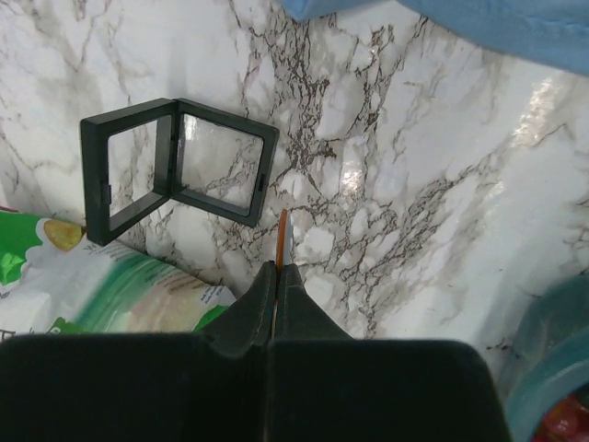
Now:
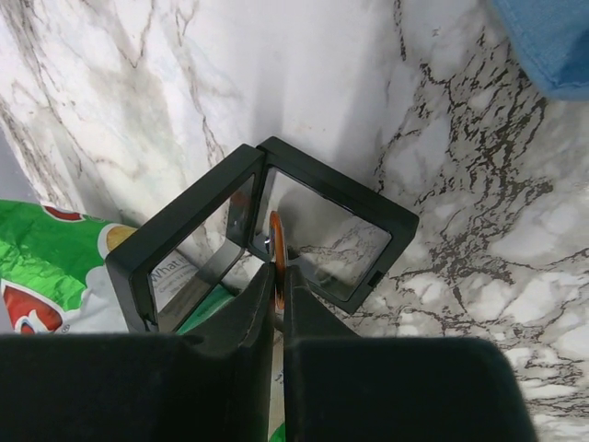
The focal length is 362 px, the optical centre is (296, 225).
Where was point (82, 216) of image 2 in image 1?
[19, 211]
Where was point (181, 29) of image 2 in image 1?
[111, 36]
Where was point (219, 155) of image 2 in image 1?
hidden
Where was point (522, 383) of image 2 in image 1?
on the gripper
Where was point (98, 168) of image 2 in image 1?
[35, 175]
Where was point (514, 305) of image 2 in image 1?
[343, 173]
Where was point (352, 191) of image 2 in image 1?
[230, 117]
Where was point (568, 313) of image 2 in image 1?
[369, 166]
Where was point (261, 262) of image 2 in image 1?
[180, 216]
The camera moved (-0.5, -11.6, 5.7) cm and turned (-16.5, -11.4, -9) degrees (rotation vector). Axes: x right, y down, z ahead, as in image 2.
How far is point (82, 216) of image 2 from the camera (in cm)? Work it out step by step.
In image 1: (19, 211)
Lens distortion: small
Without the rotation = (19, 211) rotated by (16.5, 11.4, 9) degrees = (118, 74)
Disparity in y = 74 - 216 = -142 px
Pixels from centre = 74 - 225 = -151 px
Depth = (focal length * move down - pixels from centre * move ahead) / disparity = (362 * (-11.6) - (-151) * 5.7) / (-142) = (-4199.2 - (-860.7)) / (-142) = -3338.5 / (-142) = 23.5 cm
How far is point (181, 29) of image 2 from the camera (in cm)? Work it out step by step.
In image 1: (111, 36)
Lens distortion: small
Without the rotation = (111, 36) rotated by (16.5, 11.4, 9) degrees = (208, -129)
Disparity in y = -129 - 29 = -158 px
Pixels from centre = -129 - 225 = -354 px
Depth = (focal length * move down - pixels from centre * move ahead) / disparity = (362 * (-11.6) - (-354) * 5.7) / (-158) = (-4199.2 - (-2017.8)) / (-158) = -2181.4 / (-158) = 13.8 cm
